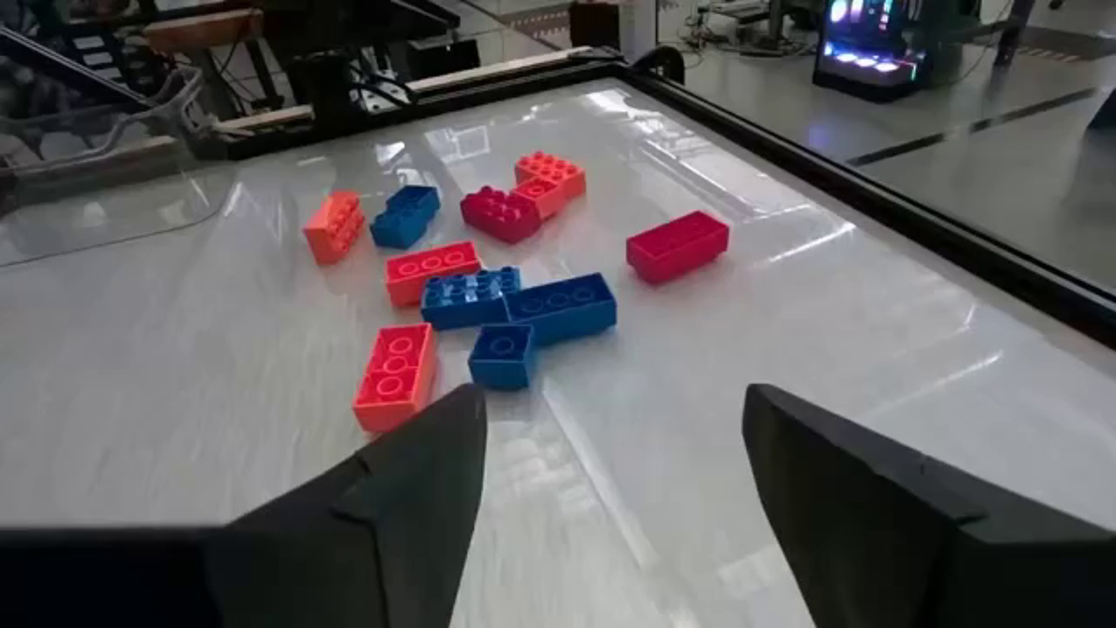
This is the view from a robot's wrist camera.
Check whether the width of the orange block at column 332, row 229 is under 7 centimetres.
A: Yes
B: No
=> A
Not the length, the width: how wide is the long red block at column 684, row 243?
A: 3.8 centimetres
B: 2.7 centimetres
=> A
The blue brick at column 462, row 297 width?
A: 3.3 centimetres
B: 6.2 centimetres
C: 1.8 centimetres
D: 1.0 centimetres
=> A
how long the blue brick at column 462, row 297 is?
A: 15.1 centimetres
B: 9.0 centimetres
C: 5.4 centimetres
=> C
Longest visible extent of the long red block at column 684, row 243?
A: 4.7 centimetres
B: 7.0 centimetres
C: 3.2 centimetres
D: 2.2 centimetres
=> B
i need the depth for the long blue block at column 567, row 307
A: 15.9 centimetres
B: 34.0 centimetres
=> B
nearer the camera? the blue brick at column 462, row 297 or the orange block at column 332, row 229
A: the orange block
B: the blue brick
=> B
Find the depth of the long red block at column 684, row 243.
A: 38.2 centimetres
B: 18.1 centimetres
C: 4.1 centimetres
D: 8.6 centimetres
=> A
